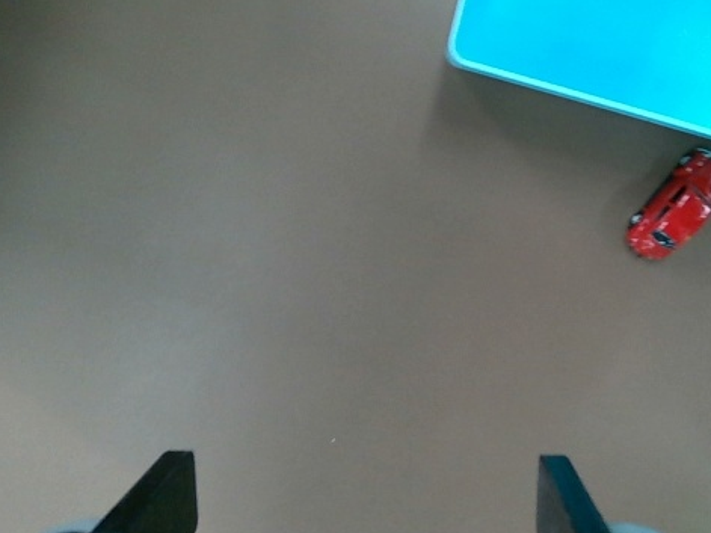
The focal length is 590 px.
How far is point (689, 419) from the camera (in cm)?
54.2
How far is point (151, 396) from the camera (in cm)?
47.5
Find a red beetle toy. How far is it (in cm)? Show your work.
Pixel: (677, 209)
Opposite edges: (658, 189), (700, 224)
Span in pixels = √((700 − 658)² + (224 − 189)²) = 55 px
True span ≈ 4.1 cm
Depth = focal length × true span ÷ span in pixels = 590 × 4.1 ÷ 55 = 44.0 cm
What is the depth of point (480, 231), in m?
0.48
